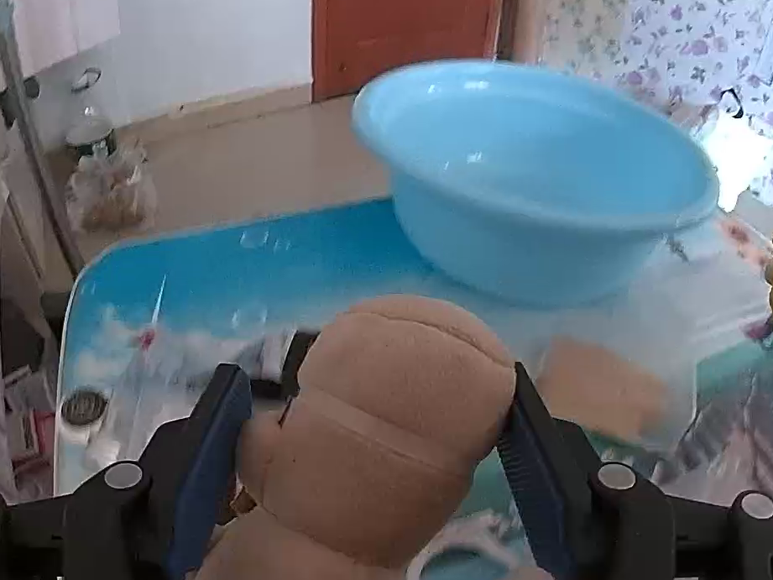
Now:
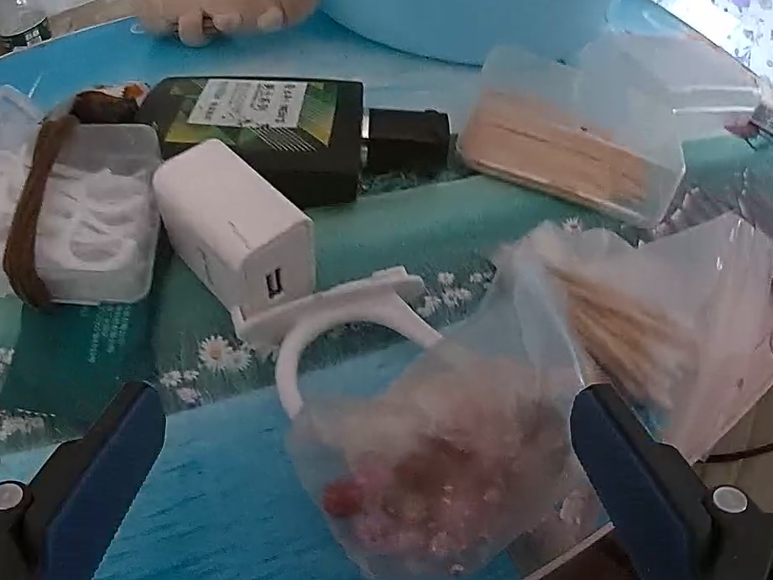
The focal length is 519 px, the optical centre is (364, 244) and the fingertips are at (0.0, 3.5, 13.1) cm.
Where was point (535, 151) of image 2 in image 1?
[585, 400]
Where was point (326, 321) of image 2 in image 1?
[438, 548]
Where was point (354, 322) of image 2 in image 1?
[457, 549]
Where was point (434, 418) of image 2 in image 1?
out of view
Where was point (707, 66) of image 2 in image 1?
[731, 284]
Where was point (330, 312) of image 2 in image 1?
[441, 543]
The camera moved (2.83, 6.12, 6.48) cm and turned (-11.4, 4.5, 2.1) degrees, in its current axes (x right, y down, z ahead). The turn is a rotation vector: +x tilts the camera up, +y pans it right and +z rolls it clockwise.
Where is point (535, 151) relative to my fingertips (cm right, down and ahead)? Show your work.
In image 1: (585, 400)
Lens distortion: too large to triangulate
Estimated depth ≈ 18.6 cm
Right of the camera ≈ 6.5 cm
Down from the camera ≈ -3.5 cm
From the fingertips = (right, down, depth) - fingertips = (6.5, -3.5, 18.6) - (0.0, 3.5, 13.1) = (6.5, -7.0, 5.5) cm
If I closed now, would that point be between the fingertips? no
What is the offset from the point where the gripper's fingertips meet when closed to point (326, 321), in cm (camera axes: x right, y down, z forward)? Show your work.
In image 1: (438, 548)
Lens distortion: too large to triangulate
Estimated depth ≈ 13.6 cm
Right of the camera = (x - centre x) · depth / focal length = (326 - 364) · 13.6 / 519 = -1.0 cm
Down from the camera = (y - centre y) · depth / focal length = (321 - 244) · 13.6 / 519 = 2.0 cm
From the fingertips = (right, down, depth) - fingertips = (-1.0, 2.0, 13.6) - (0.0, 3.5, 13.1) = (-1.0, -1.5, 0.5) cm
If I closed now, would that point be between the fingertips? maybe
